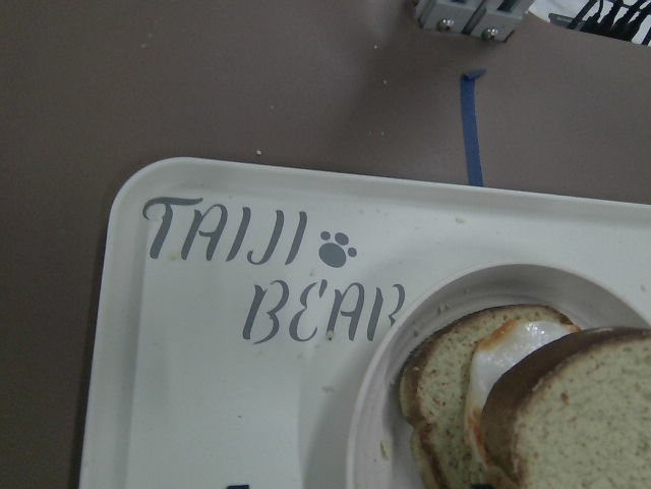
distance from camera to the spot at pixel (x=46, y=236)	21.5 cm
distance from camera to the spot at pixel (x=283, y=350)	22.6 cm
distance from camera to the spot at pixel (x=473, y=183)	28.4 cm
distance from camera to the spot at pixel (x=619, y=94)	34.0 cm
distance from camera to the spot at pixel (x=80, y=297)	21.1 cm
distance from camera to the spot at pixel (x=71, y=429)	19.6 cm
